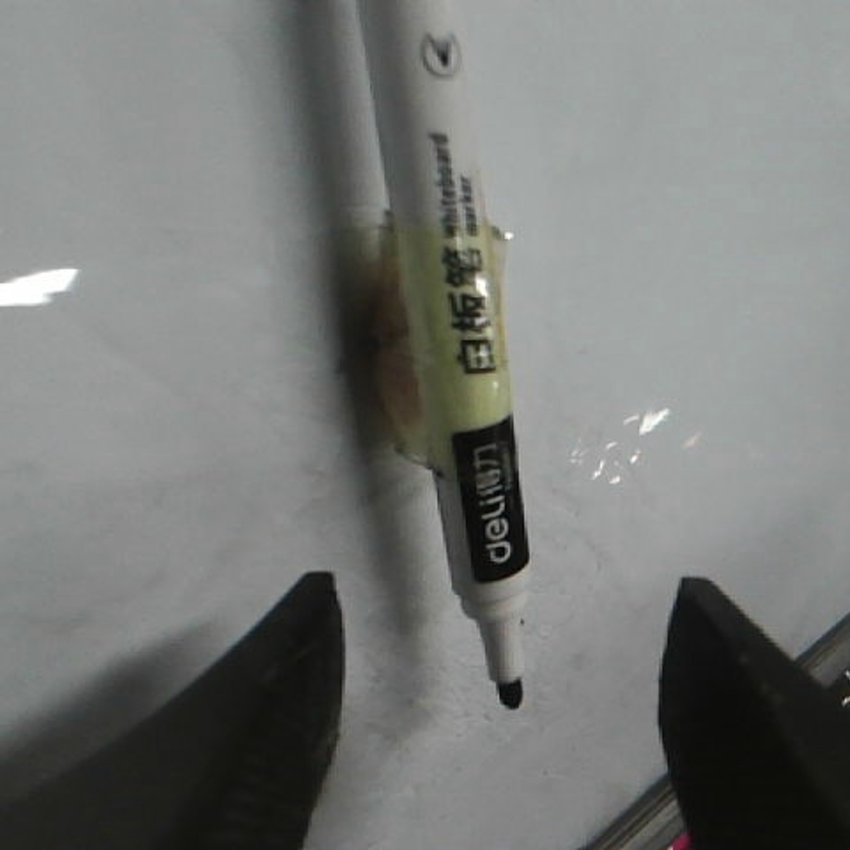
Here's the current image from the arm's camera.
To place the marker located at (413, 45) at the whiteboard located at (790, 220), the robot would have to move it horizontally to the right in the image.
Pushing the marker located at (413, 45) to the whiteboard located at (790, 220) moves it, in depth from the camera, farther
